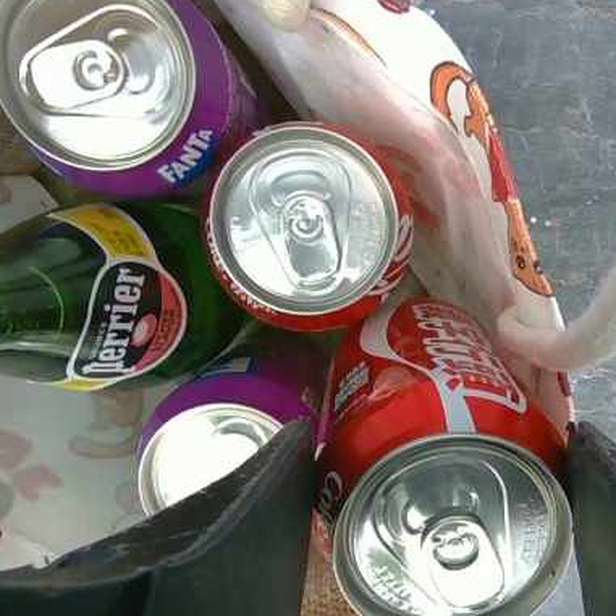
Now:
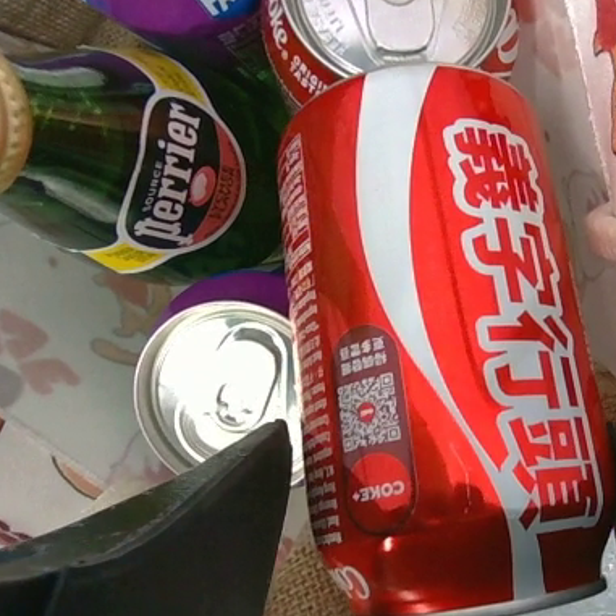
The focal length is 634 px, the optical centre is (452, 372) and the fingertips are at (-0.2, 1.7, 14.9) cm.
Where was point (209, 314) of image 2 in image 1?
[197, 414]
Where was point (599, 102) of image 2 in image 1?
[500, 232]
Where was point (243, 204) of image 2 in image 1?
[183, 335]
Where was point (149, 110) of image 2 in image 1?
[98, 281]
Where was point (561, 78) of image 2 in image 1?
[469, 199]
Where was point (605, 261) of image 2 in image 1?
[519, 356]
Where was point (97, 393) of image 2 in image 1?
[79, 491]
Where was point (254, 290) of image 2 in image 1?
[235, 392]
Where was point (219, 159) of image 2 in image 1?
[160, 305]
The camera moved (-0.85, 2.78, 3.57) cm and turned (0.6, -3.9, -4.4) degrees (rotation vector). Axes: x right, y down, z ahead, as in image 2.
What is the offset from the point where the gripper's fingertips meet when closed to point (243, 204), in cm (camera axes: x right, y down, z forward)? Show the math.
In image 1: (183, 335)
Lens distortion: small
Corrected for the turn = (183, 335) rotated by (-0.6, 3.9, 4.4) degrees = (236, 324)
Disparity in y = 324 − 204 = 120 px
Pixels from centre = 324 − 372 = -48 px
Depth = (focal length × move down − pixels from centre × move ahead) / disparity = (634 × 2.78 − (-48) × 3.57) / 120 = (1762.52 − (-171.36)) / 120 = 1933.88 / 120 = 16.1 cm
Right of the camera = (x − centre x) × depth / focal length = (243 − 452) × 16.1 / 634 = -5.3 cm
Down from the camera = (y − centre y) × depth / focal length = (204 − 372) × 16.1 / 634 = -4.3 cm
From the fingertips = (right, down, depth) − fingertips = (-5.3, -4.3, 16.1) − (-0.2, 1.7, 14.9) = (-5.1, -6.0, 1.2) cm
Between the fingers? no
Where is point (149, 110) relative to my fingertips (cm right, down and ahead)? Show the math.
In image 1: (98, 281)
Lens distortion: small
Corrected for the turn = (98, 281) rotated by (-0.6, 3.9, 4.4) degrees = (160, 266)
Disparity in y = 266 − 110 = 156 px
Pixels from centre = 266 − 372 = -106 px
Depth = (focal length × move down − pixels from centre × move ahead) / disparity = (634 × 2.78 − (-106) × 3.57) / 156 = (1762.52 − (-378.42)) / 156 = 2140.94 / 156 = 13.7 cm
Right of the camera = (x − centre x) × depth / focal length = (149 − 452) × 13.7 / 634 = -6.5 cm
Down from the camera = (y − centre y) × depth / focal length = (110 − 372) × 13.7 / 634 = -5.7 cm
From the fingertips = (right, down, depth) − fingertips = (-6.5, -5.7, 13.7) − (-0.2, 1.7, 14.9) = (-6.3, -7.4, -1.2) cm
Between the fingers? no
